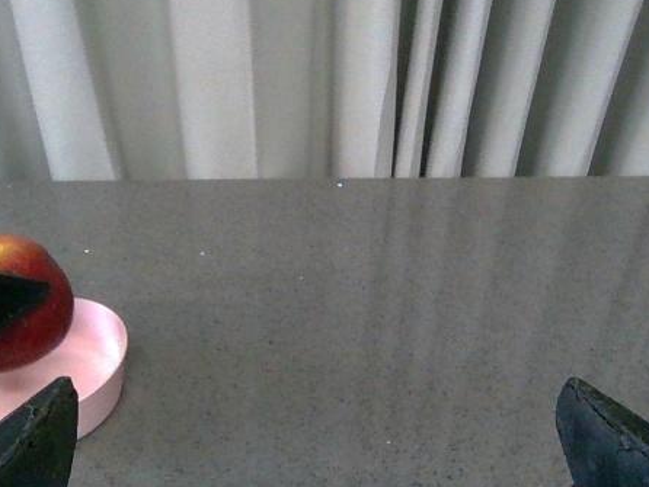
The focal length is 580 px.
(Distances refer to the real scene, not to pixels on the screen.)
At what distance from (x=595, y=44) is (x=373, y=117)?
0.245 metres

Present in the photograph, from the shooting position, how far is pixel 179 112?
2.197ft

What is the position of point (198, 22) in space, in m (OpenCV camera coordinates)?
(-0.133, -0.234, 0.608)

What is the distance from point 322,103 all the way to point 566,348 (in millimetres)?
378

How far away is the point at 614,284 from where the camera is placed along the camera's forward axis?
55.5cm

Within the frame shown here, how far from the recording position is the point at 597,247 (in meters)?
0.610

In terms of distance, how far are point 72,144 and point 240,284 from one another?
1.012 feet

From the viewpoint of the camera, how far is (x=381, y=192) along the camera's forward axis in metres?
0.706

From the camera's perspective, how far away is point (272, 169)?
27.97 inches

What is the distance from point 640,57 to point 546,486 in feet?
1.724

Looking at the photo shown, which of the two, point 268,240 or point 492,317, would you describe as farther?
point 268,240

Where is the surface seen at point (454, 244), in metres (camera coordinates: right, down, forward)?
(0.131, 0.002, 0.602)

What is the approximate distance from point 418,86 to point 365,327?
30.6 centimetres

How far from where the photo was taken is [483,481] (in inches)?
14.08

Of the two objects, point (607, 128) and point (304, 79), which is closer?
point (304, 79)

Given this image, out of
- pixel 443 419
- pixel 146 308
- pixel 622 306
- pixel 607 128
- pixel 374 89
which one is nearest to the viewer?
pixel 443 419

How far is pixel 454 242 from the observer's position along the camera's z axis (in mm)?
608

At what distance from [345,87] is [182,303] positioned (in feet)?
1.041

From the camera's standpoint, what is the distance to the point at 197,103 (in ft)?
2.163

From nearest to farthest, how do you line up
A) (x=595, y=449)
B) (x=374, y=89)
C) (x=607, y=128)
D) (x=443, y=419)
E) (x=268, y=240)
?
1. (x=595, y=449)
2. (x=443, y=419)
3. (x=268, y=240)
4. (x=374, y=89)
5. (x=607, y=128)

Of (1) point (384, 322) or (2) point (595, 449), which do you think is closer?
(2) point (595, 449)

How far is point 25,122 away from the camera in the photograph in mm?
676

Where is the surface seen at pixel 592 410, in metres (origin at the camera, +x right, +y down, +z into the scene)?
(0.042, 0.027, 0.094)
